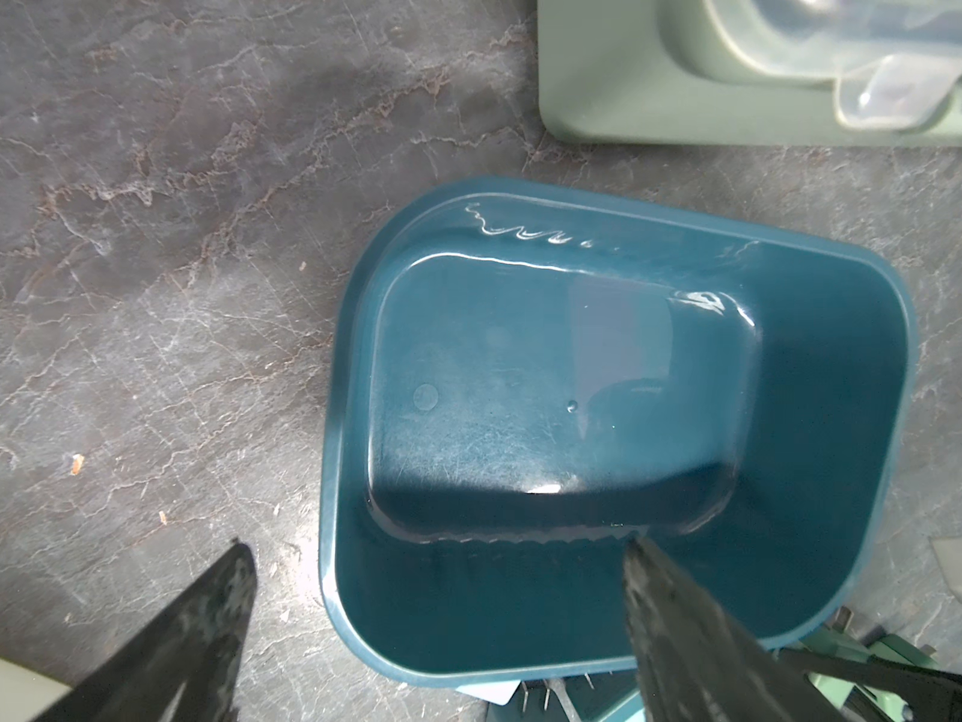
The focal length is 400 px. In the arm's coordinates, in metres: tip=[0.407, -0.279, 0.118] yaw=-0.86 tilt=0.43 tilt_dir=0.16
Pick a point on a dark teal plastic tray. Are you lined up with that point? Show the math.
Dark teal plastic tray: pixel (606, 369)
Where the gripper would land: (384, 443)
Offset right in the picture ≈ 0.116 m
Offset up in the picture ≈ 0.029 m
Picture right, in the arm's axes = (cos(yaw), sin(yaw)) = (cos(-0.86), sin(-0.86)) = (0.652, -0.758)
Picture up, in the arm's axes = (-sin(yaw), cos(yaw)) = (0.758, 0.652)
Move = offset right × picture right + offset up × picture up = 0.116 × (0.652, -0.758) + 0.029 × (0.758, 0.652) = (0.098, -0.069) m
New position = tip + move = (0.407, -0.279) + (0.098, -0.069) = (0.505, -0.348) m
Length of the move = √(0.098² + (-0.069)²) = 0.120 m
Lined up (within 0.02 m)? 0.120 ≥ 0.02, so no
